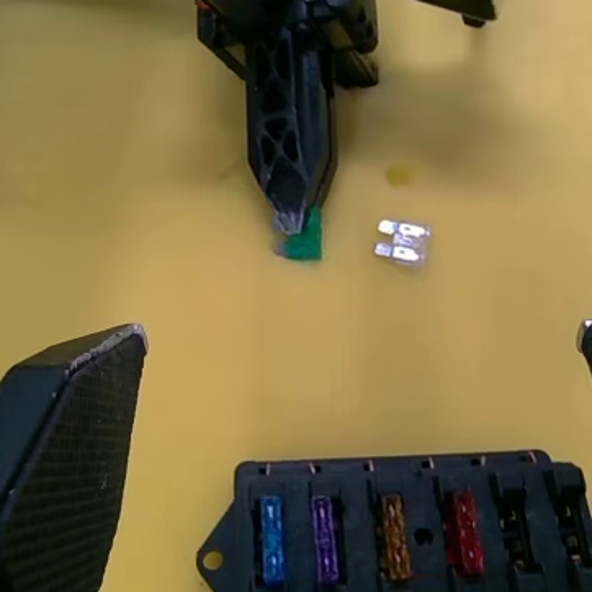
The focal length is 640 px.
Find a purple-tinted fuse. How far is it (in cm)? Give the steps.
Pixel: (327, 563)
Edge pixels: (321, 497), (329, 583)
Span in the image = sqrt((329 - 321)^2 + (583 - 497)^2) = 86 px
Real span: about 2.1 cm
Depth = focal length * real span / span in the image = 640 * 2.1 / 86 = 15.6 cm
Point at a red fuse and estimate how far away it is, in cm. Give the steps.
Pixel: (461, 530)
Edge pixels: (457, 492), (468, 576)
Span in the image = sqrt((468 - 457)^2 + (576 - 492)^2) = 85 px
Real span: about 2.0 cm
Depth = focal length * real span / span in the image = 640 * 2.0 / 85 = 15.1 cm
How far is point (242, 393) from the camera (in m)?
0.199
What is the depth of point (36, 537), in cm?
6.3
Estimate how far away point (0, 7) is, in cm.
26.6
